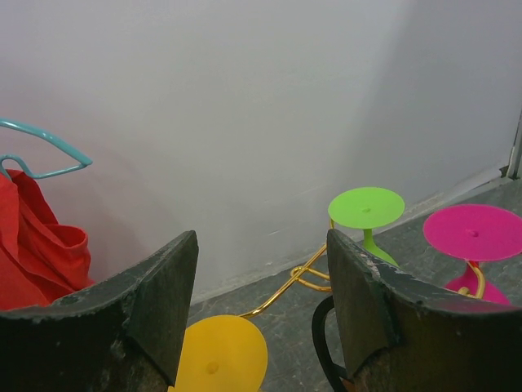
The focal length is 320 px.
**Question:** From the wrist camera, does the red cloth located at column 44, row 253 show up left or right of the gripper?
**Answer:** left

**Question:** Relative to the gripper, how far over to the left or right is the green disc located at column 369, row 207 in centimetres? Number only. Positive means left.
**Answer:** -10.9

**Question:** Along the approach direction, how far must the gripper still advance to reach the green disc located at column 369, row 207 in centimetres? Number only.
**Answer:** 11.7

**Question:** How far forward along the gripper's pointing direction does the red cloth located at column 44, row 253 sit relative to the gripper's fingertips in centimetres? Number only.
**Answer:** 9.0

